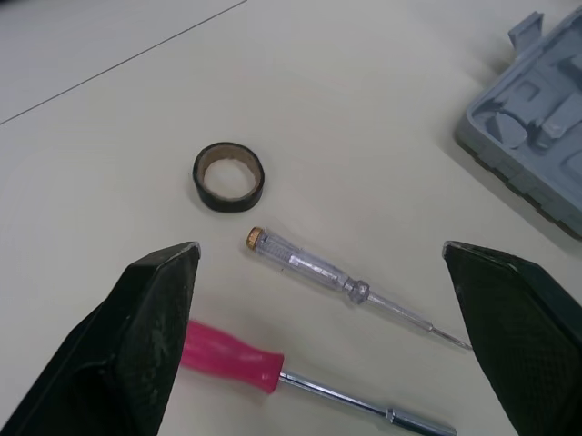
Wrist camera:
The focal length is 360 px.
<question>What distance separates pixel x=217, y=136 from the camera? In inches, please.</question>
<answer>9.3</answer>
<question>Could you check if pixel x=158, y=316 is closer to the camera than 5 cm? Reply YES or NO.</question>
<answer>NO.</answer>
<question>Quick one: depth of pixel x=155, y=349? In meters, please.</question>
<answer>0.070</answer>
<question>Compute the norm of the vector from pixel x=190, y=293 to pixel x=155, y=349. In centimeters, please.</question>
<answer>2.7</answer>
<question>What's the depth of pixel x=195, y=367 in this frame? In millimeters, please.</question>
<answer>158</answer>
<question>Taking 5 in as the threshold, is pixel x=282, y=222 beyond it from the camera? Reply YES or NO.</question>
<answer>YES.</answer>
